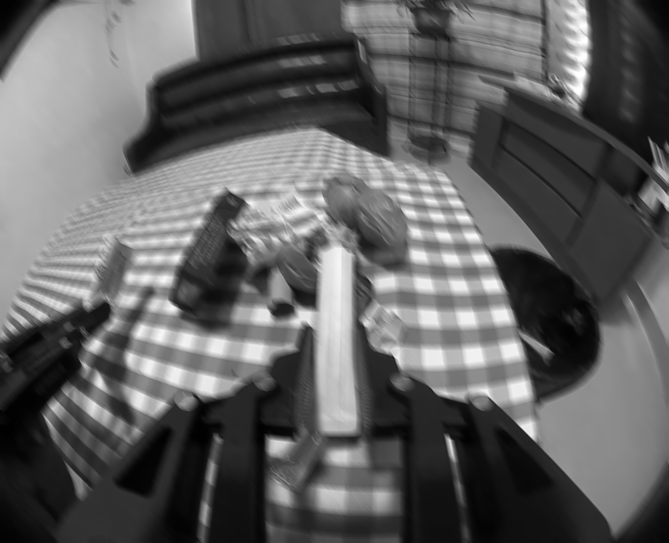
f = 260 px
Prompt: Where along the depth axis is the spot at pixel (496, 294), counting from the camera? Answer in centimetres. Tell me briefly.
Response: 16.8 cm from the camera.

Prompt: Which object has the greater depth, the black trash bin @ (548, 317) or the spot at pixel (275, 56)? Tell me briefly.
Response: Looks like the spot at pixel (275, 56).

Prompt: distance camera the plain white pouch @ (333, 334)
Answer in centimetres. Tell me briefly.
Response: The depth is 11.2 cm.

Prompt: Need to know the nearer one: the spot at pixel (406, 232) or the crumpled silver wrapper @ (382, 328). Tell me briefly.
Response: Pretty sure it's the crumpled silver wrapper @ (382, 328).

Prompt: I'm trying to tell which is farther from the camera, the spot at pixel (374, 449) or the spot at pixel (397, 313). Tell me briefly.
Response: The spot at pixel (397, 313), it's more distant.

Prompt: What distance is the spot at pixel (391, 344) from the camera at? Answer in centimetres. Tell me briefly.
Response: About 14.6 cm.

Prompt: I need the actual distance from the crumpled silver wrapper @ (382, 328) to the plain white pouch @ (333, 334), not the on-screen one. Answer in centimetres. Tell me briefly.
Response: My estimate is 4.0 cm.

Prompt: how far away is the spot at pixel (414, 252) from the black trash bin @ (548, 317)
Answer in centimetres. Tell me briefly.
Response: 31.8 cm or so.

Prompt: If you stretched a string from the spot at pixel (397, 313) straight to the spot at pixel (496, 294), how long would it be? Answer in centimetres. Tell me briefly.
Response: ~8.3 cm

